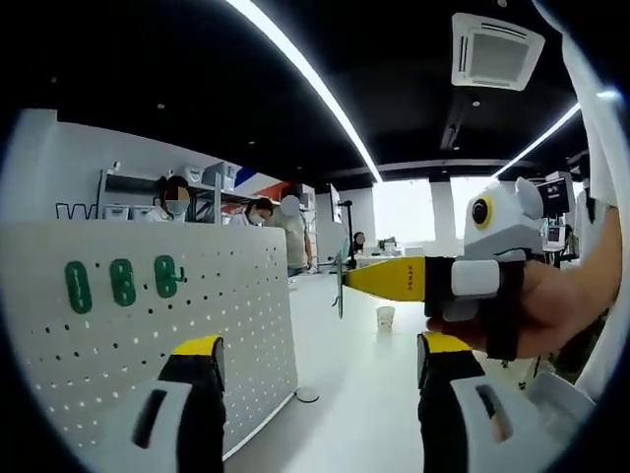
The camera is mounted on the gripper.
The depth of the white table at pixel (x=364, y=394) is 0.36 m.
Of the paper cup at pixel (x=385, y=318) and the spot at (x=378, y=249), nearest the camera position is the paper cup at pixel (x=385, y=318).
When the spot at (x=380, y=150) and the spot at (x=260, y=278) are compared by camera distance, the farther is the spot at (x=380, y=150).
From the viewpoint of this photo, the spot at (x=459, y=168) is 4.42 m away.
The spot at (x=440, y=139) is at a depth of 3.23 m.
The estimated distance from the white table at pixel (x=364, y=394) to the paper cup at pixel (x=385, y=318) is 0.35 m.
